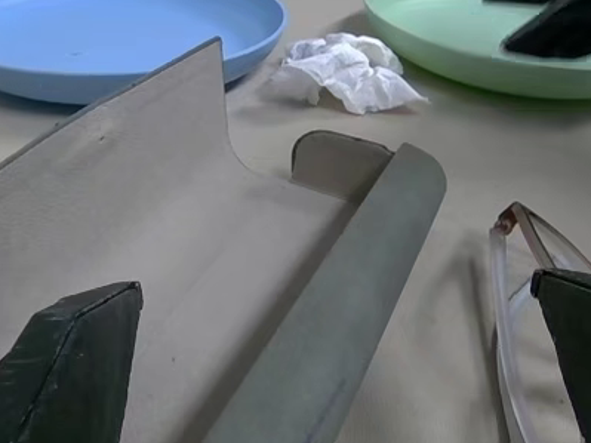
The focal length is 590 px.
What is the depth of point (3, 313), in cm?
13.7
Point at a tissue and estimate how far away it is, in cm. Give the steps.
Location: (353, 65)
Opposite edges: (284, 58), (410, 86)
Size in pixels = sqrt((410 - 284)^2 + (86 - 58)^2) = 129 px
Real size ≈ 6.6 cm
Distance = focal length * real size / size in pixels = 590 * 6.6 / 129 = 30.2 cm
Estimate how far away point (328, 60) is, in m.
0.273
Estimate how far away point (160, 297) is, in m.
0.173
